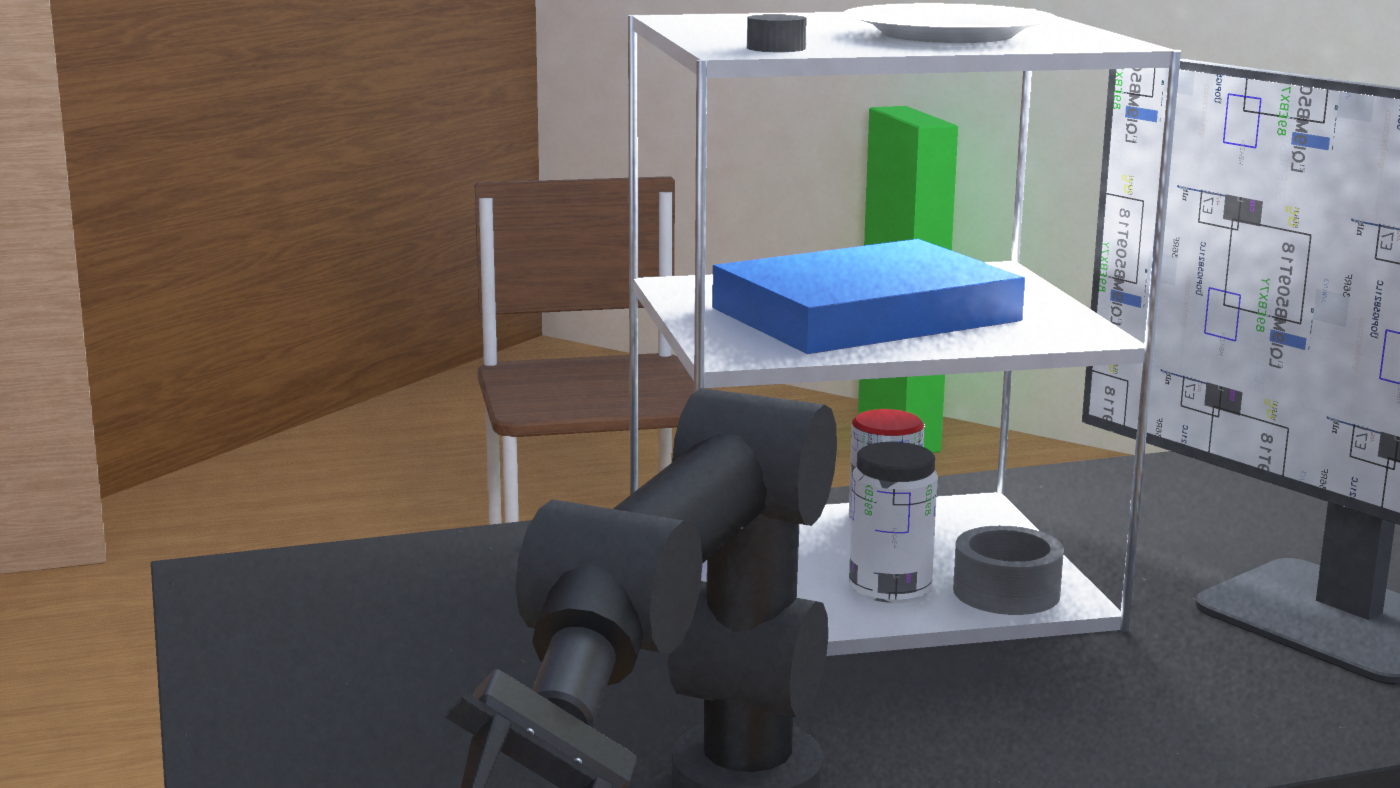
Q: I want to know how far the box at (866, 295) is from the jar at (893, 521).
A: approximately 22 centimeters
Q: Depth reading at the jar at (893, 521)?
A: approximately 165 centimeters
Q: Between the spot at pixel (7, 722) and the box at (866, 295), which is at greater depth?
A: the spot at pixel (7, 722)
Q: Identify the one closer to the camera: the cap at (776, 33) or the spot at pixel (816, 249).
A: the cap at (776, 33)
Q: Using depth, how far is the spot at pixel (7, 722) from the cap at (776, 33)?
A: approximately 242 centimeters
Q: Quick one: the spot at pixel (813, 313) or the spot at pixel (1135, 413), which is farther out from the camera?
A: the spot at pixel (1135, 413)
Q: Give the depth of the plate at (949, 18) relative to the camera.
A: approximately 165 centimeters
Q: need distance the plate at (949, 18) to the spot at pixel (813, 313)
A: approximately 32 centimeters
